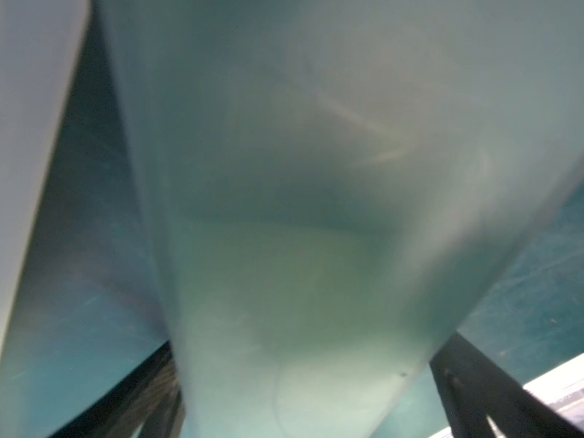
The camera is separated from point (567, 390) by 7in.
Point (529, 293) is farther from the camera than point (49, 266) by 1in.
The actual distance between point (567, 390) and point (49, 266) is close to 12in.
